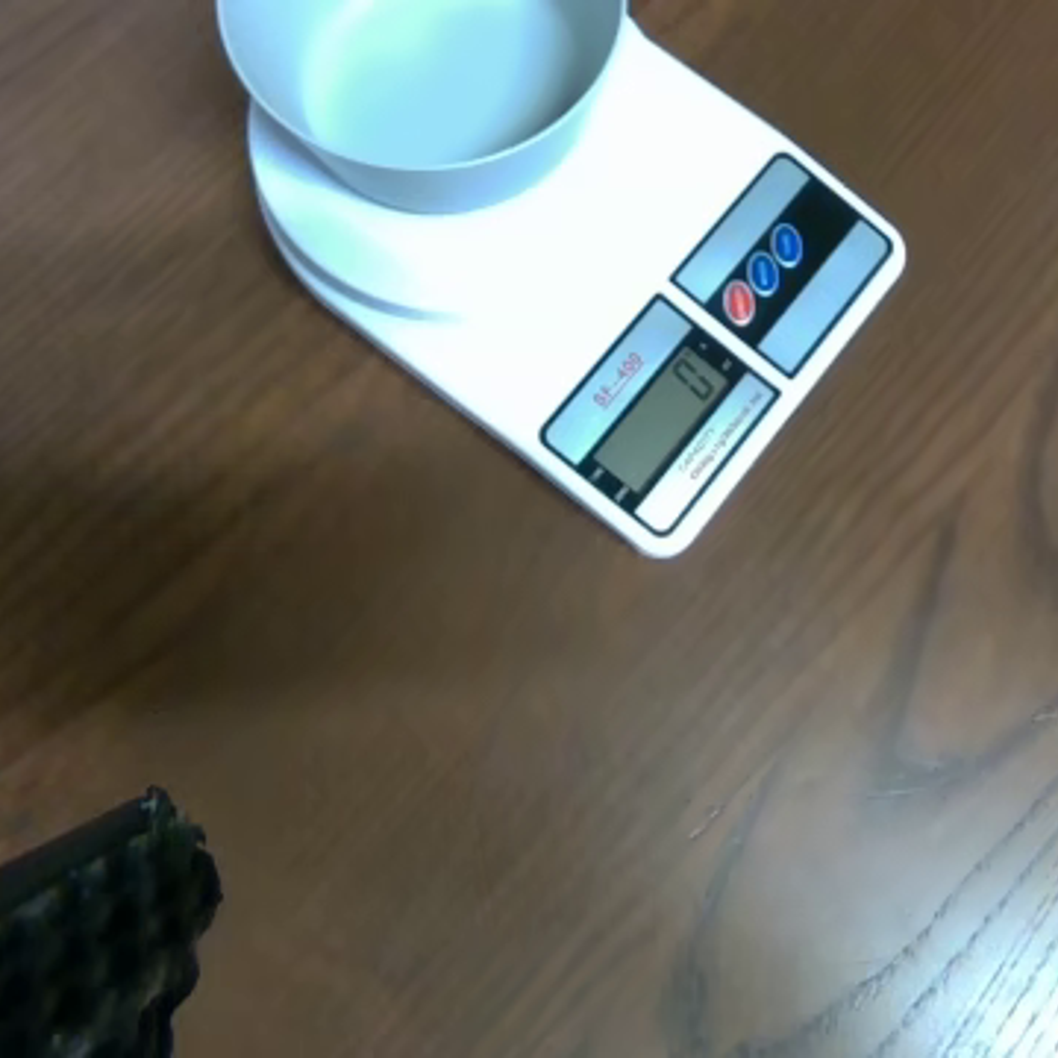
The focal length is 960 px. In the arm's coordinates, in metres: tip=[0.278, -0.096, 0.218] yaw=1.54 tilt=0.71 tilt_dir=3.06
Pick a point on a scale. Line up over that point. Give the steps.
Scale: pixel (627, 310)
Where the gripper would land: (625, 804)
Gap right in the picture ≈ -0.003 m
Gap up in the picture ≈ 0.165 m
Picture right, in the arm's axes = (cos(yaw), sin(yaw)) = (cos(1.54), sin(1.54)) = (0.031, 1.000)
Picture up, in the arm's axes = (-sin(yaw), cos(yaw)) = (-1.000, 0.031)
Move = gap right × picture right + gap up × picture up = -0.003 × (0.031, 1.000) + 0.165 × (-1.000, 0.031) = (-0.165, 0.002) m
New position = tip + move = (0.278, -0.096) + (-0.165, 0.002) = (0.113, -0.094) m
Length of the move = √((-0.165)² + 0.002²) = 0.165 m
Lined up before moving (within 0.02 m)? 0.165 ≥ 0.02, so no
